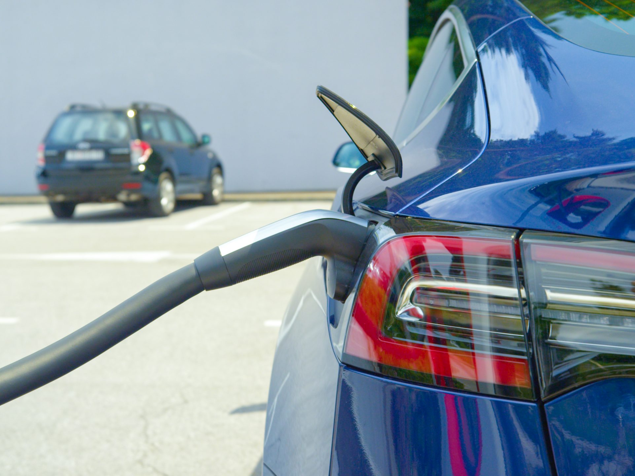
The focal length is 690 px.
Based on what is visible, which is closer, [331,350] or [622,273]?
[622,273]

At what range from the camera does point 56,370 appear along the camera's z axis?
1.23 metres

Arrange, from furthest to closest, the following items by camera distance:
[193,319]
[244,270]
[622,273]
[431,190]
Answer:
[193,319] > [244,270] > [431,190] > [622,273]

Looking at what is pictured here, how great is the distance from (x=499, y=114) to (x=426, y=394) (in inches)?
18.1

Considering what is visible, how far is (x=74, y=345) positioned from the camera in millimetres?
1234

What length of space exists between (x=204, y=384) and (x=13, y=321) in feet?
6.59

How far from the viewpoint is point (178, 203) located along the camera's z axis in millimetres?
13653

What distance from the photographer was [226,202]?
45.4 ft

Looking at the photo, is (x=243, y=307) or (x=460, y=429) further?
(x=243, y=307)

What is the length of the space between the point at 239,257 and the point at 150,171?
9.61 metres

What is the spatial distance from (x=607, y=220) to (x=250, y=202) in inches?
523

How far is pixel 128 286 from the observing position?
18.8 feet

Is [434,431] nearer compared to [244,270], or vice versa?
[434,431]

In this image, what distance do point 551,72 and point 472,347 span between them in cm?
49

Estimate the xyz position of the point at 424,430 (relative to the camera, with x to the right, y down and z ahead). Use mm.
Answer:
(131, 236, 840)

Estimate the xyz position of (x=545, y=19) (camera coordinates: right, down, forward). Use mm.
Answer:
(416, -399, 1249)

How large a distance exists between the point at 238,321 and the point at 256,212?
721cm

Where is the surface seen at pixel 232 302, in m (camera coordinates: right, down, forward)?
(-0.64, 0.49, 5.20)

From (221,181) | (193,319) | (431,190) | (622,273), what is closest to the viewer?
(622,273)

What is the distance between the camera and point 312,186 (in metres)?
15.8

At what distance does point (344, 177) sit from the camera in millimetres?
12637

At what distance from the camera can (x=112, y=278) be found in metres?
6.08

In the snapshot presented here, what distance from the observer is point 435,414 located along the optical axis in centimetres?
84
